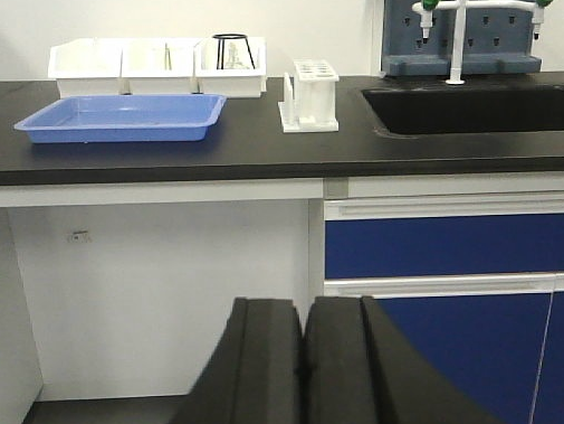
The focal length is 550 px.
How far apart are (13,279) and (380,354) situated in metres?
1.33

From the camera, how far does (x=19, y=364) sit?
131.2cm

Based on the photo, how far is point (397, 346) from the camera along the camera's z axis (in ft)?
0.32

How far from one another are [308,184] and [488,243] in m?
0.31

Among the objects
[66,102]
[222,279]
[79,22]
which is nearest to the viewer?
[66,102]

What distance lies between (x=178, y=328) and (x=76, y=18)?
32.71 inches

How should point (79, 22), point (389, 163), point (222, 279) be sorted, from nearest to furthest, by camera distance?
point (389, 163) → point (222, 279) → point (79, 22)

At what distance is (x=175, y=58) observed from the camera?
1281 millimetres

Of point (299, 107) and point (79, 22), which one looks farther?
point (79, 22)

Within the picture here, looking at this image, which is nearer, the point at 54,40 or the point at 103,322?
the point at 103,322

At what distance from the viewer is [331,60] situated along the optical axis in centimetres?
147.6

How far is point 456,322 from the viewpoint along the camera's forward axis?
37.09 inches

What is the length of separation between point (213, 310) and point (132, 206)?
0.32 meters

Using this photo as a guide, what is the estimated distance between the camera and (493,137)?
0.91 metres

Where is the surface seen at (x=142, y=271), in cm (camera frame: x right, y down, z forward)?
(-32.4, 13.7, 130.4)

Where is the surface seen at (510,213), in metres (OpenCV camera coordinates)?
(0.362, 0.002, 0.867)

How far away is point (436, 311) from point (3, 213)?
36.21 inches

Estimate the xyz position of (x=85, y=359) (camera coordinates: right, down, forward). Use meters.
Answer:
(-0.480, 0.360, 1.397)

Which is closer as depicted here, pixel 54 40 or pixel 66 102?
pixel 66 102

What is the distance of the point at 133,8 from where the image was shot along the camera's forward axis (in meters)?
1.42

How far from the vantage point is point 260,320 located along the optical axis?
4.21 inches

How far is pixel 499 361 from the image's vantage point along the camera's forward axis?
0.97m
